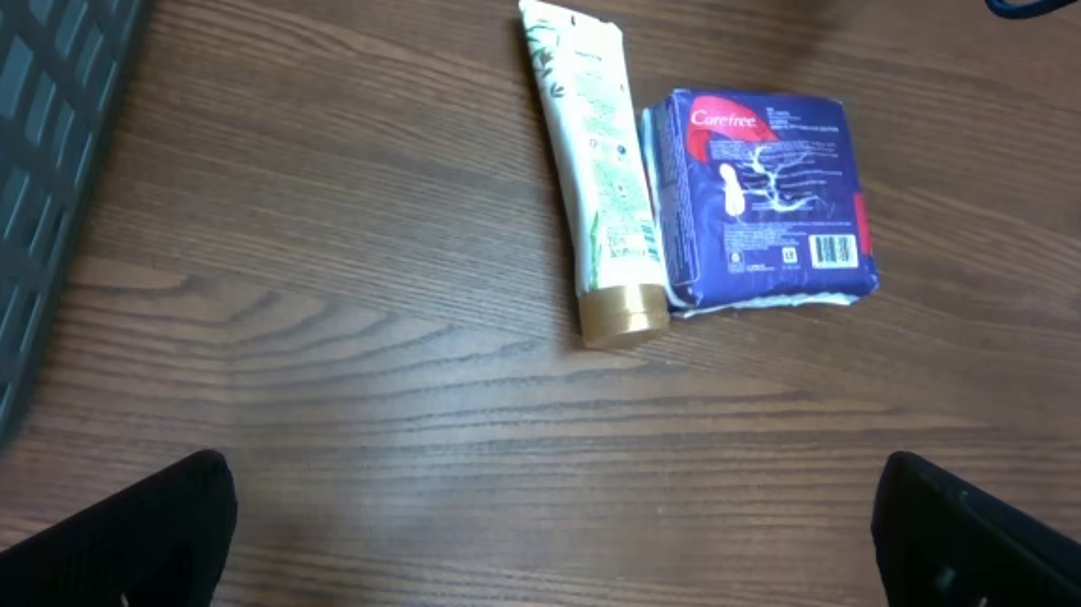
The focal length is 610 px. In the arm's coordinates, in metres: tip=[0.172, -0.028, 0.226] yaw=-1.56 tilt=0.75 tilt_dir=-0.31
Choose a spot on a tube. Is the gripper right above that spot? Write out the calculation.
Tube: at (576, 44)
Where the gripper would land: (410, 441)
Offset right in the image ≈ 0.081 m
Offset up in the image ≈ 0.230 m
Image right, in the arm's axes = (cos(yaw), sin(yaw)) = (cos(-1.56), sin(-1.56)) = (0.011, -1.000)
Image up, in the arm's axes = (-sin(yaw), cos(yaw)) = (1.000, 0.011)
Move = offset right · image right + offset up · image up = 0.081 · (0.011, -1.000) + 0.230 · (1.000, 0.011) = (0.231, -0.078) m
Target = tip + move = (0.172, -0.028) + (0.231, -0.078) = (0.403, -0.106) m
Length of the move = √(0.231² + (-0.078)²) = 0.244 m
Lined up (within 0.02 m)? 0.244 ≥ 0.02, so no
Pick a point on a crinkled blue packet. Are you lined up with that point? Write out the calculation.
Crinkled blue packet: at (756, 194)
Where the gripper would land: (410, 441)
Offset right in the image ≈ 0.176 m
Offset up in the image ≈ 0.134 m
Image right, in the arm's axes = (cos(yaw), sin(yaw)) = (cos(-1.56), sin(-1.56)) = (0.011, -1.000)
Image up, in the arm's axes = (-sin(yaw), cos(yaw)) = (1.000, 0.011)
Move = offset right · image right + offset up · image up = 0.176 · (0.011, -1.000) + 0.134 · (1.000, 0.011) = (0.136, -0.175) m
Target = tip + move = (0.172, -0.028) + (0.136, -0.175) = (0.308, -0.203) m
Length of the move = √(0.136² + (-0.175)²) = 0.222 m
Lined up (within 0.02 m)? 0.222 ≥ 0.02, so no
